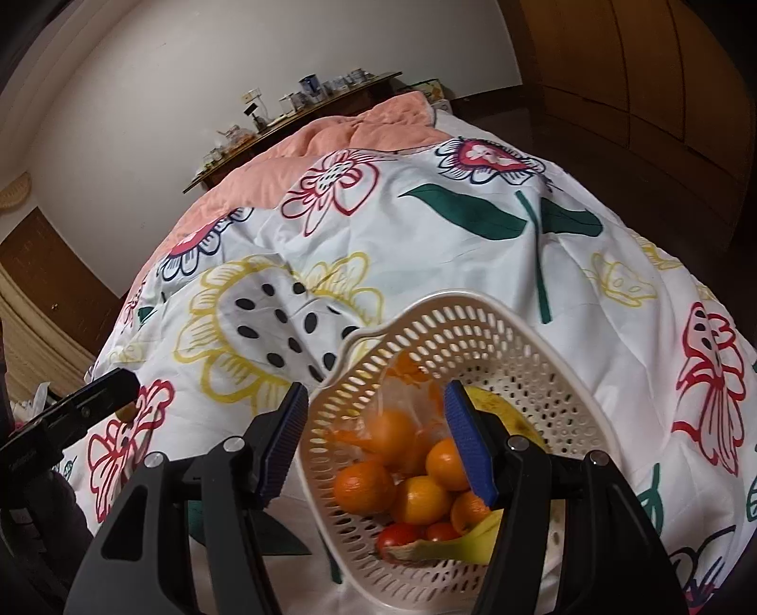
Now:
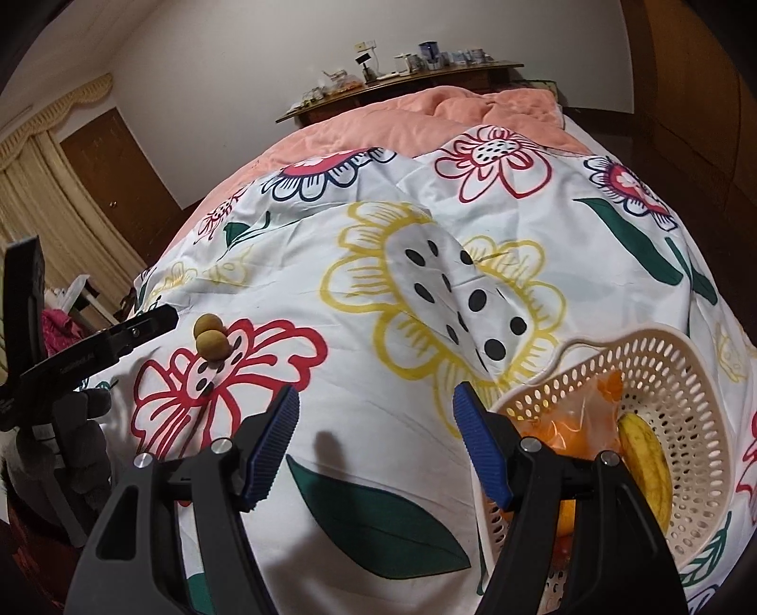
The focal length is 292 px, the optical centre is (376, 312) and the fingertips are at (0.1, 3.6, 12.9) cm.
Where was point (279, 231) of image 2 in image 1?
[160, 309]
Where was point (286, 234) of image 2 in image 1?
[161, 312]
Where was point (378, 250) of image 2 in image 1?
[212, 308]
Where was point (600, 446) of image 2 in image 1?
[423, 429]
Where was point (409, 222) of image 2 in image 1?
[245, 274]
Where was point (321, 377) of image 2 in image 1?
[170, 413]
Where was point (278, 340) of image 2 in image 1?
[155, 394]
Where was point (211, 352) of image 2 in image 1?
[123, 417]
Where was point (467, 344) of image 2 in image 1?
[297, 363]
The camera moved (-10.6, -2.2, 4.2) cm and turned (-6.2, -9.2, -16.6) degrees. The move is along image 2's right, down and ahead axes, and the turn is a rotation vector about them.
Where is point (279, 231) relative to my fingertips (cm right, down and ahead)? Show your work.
Same point in image 1: (160, 309)
Lens distortion: too large to triangulate
Depth ≈ 27.4 cm
Right of the camera ≈ -9.7 cm
Down from the camera ≈ -8.2 cm
Offset = (right, down, depth) - fingertips = (-9.7, -8.2, 27.4) - (0.1, 3.6, 12.9) = (-9.8, -11.8, 14.5) cm
Between the fingers? no
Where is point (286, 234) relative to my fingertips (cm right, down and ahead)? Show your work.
Same point in image 1: (161, 312)
Lens distortion: too large to triangulate
Depth ≈ 26.8 cm
Right of the camera ≈ -8.8 cm
Down from the camera ≈ -7.6 cm
Offset = (right, down, depth) - fingertips = (-8.8, -7.6, 26.8) - (0.1, 3.6, 12.9) = (-8.9, -11.2, 13.9) cm
Between the fingers? no
